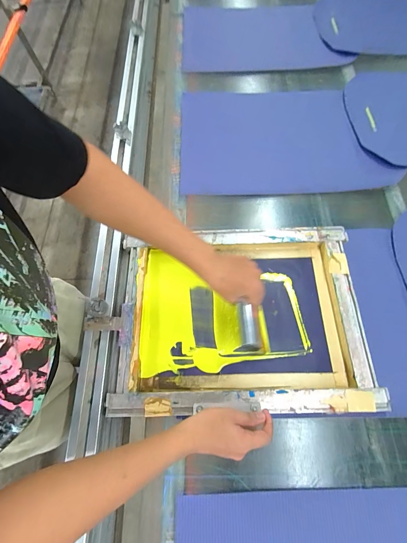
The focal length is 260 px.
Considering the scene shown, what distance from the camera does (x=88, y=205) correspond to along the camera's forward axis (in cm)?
34.9

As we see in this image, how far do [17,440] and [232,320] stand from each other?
0.44 m

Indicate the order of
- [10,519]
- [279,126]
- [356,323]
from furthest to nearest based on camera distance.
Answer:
[279,126] → [356,323] → [10,519]

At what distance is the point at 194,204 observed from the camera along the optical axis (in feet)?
2.24

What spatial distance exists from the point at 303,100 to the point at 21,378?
95.8 cm

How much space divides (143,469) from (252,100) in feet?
3.11

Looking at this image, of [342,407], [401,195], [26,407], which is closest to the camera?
[26,407]

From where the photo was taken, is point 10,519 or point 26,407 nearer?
point 10,519

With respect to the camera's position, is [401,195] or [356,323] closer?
[356,323]

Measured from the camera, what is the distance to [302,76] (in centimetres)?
82.1

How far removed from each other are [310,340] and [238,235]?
27.1 cm

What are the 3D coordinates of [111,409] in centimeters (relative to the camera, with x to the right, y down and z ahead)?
(-16.5, 24.9, 46.7)

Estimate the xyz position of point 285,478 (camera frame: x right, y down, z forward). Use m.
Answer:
(0.141, 0.356, 0.447)

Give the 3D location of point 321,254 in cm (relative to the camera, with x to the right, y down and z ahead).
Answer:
(26.2, -3.8, 57.7)

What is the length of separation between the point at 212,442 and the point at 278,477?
0.18m

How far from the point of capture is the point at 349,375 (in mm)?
486

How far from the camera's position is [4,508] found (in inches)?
10.26

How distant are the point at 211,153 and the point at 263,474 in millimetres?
942

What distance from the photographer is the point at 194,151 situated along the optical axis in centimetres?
96.5

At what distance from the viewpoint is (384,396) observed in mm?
457

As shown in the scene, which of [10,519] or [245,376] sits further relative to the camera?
[245,376]

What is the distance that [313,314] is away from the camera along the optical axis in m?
0.56

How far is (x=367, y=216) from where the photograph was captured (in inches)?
24.67
